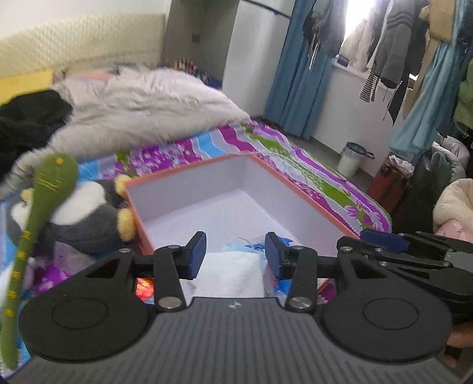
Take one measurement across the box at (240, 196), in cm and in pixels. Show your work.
True size: about 19.5 cm
Edges: (240, 154), (240, 237)
Size in the image = 237 - 154 = 83 px
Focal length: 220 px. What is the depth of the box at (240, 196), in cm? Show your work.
Depth = focal length * true size / size in the image = 220 * 19.5 / 83 = 51.7 cm
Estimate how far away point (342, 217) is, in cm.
57.1
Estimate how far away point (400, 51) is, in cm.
62.2
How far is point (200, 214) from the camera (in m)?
0.50
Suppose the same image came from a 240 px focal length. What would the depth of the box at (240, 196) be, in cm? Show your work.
Depth = focal length * true size / size in the image = 240 * 19.5 / 83 = 56.4 cm
